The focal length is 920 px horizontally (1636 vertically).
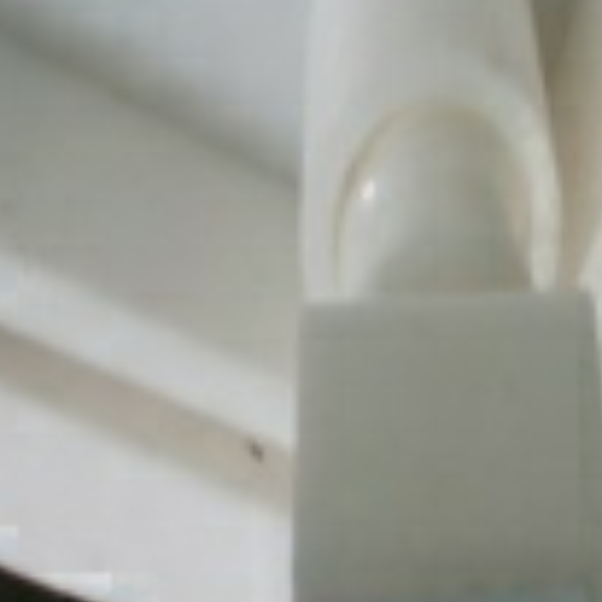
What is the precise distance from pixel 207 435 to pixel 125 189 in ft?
0.075

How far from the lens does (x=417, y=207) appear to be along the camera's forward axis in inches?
3.55

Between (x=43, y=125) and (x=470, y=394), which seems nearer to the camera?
(x=470, y=394)

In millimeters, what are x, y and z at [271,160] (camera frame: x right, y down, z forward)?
(-4, -12, 146)

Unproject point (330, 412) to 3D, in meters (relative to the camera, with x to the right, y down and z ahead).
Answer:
(0.003, 0.005, 0.080)

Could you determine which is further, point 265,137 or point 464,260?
point 265,137

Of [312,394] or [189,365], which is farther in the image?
[189,365]

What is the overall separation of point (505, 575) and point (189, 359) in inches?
2.48

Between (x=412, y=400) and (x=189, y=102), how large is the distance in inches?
2.82

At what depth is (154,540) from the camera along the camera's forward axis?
0.138m

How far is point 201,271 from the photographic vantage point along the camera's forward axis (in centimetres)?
13.3

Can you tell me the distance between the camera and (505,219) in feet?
0.299

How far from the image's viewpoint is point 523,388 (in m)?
0.079

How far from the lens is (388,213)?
92 millimetres

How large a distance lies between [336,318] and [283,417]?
1.95 inches

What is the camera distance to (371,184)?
3.75 inches

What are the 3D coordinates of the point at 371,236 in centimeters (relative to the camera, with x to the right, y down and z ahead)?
(0.7, -0.4, 9.3)

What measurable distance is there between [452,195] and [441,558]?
0.076 ft

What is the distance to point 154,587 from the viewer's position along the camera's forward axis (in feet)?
0.462

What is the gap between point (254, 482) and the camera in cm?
13.5
